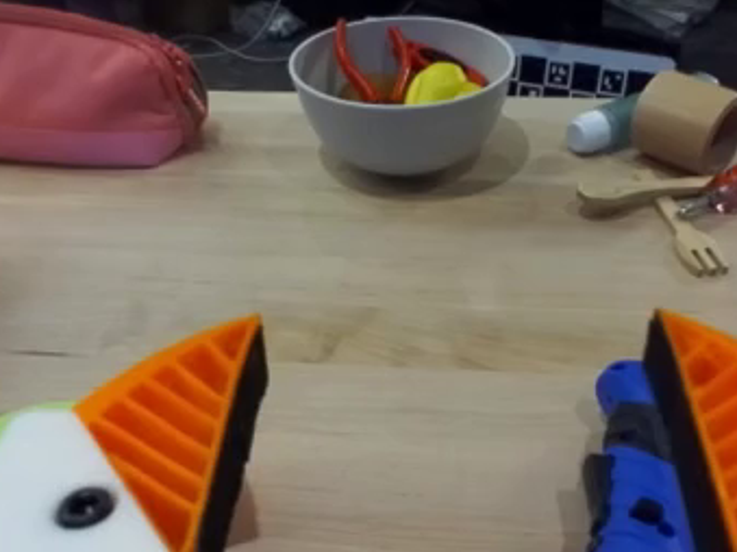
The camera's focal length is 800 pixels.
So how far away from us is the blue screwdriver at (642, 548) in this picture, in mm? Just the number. 264
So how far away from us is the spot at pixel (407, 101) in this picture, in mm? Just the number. 532
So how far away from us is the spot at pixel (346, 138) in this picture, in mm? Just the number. 503
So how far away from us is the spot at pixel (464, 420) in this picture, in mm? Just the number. 369
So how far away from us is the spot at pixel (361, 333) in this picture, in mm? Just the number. 423
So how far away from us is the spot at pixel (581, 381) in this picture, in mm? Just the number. 382
